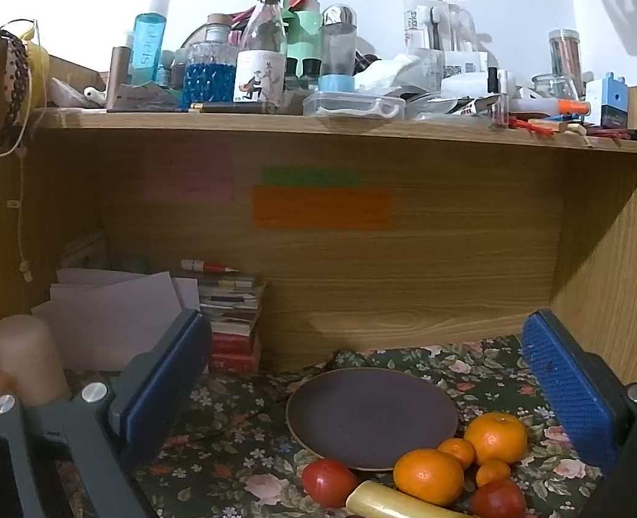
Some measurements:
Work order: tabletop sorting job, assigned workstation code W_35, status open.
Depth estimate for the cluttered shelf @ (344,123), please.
Maybe 310 mm.
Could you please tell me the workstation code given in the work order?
W_35
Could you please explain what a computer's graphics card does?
A graphics card processes and renders the images that are shown on a computer's display.
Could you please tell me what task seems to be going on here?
Probably putting produce on a plate
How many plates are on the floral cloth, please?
One
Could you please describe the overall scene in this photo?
A gripper with blue pads reaches toward a wooden desk covered with a dark floral cloth, where a dark round plate sits near some orange and red produce. Papers and a stack of books are at the left, and a shelf above is crowded with bottles and other small items.
